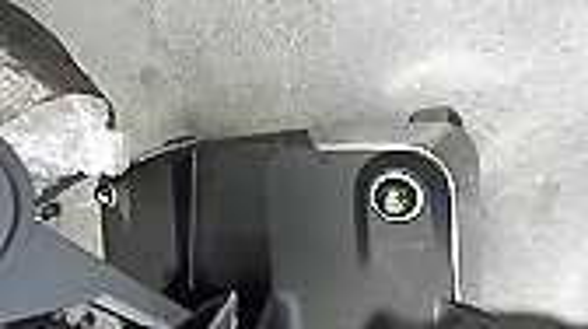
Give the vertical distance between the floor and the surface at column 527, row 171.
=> 0.0 centimetres
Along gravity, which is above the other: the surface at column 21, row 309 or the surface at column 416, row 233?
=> the surface at column 21, row 309
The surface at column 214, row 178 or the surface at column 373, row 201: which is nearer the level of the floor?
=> the surface at column 214, row 178
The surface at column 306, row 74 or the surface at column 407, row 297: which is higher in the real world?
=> the surface at column 407, row 297
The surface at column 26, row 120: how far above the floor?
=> 44.8 centimetres
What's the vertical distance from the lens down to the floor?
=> 60.9 centimetres
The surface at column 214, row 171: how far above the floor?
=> 21.7 centimetres
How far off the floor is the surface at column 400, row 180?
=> 28.0 centimetres
